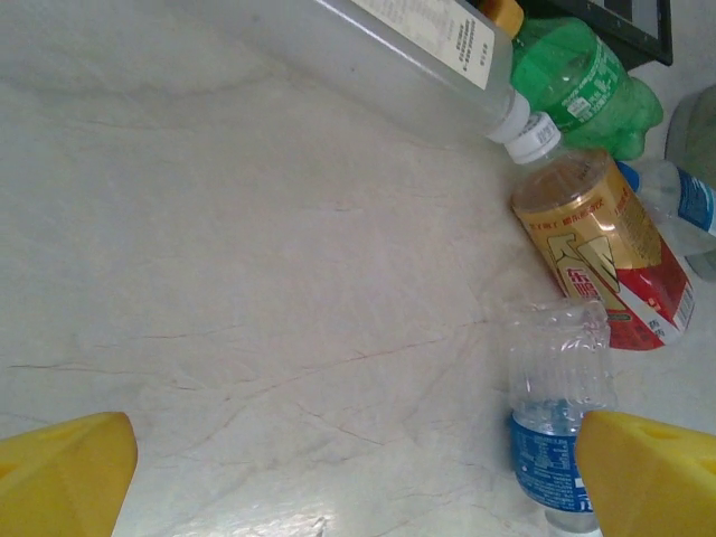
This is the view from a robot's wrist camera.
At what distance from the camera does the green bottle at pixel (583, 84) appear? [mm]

266 millimeters.

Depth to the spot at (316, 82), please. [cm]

23.1 centimeters.

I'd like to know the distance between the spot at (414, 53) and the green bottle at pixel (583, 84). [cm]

13.7 centimeters.

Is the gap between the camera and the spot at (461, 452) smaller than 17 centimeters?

No.

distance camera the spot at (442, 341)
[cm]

27.0 centimeters.

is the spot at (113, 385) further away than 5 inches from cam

Yes.

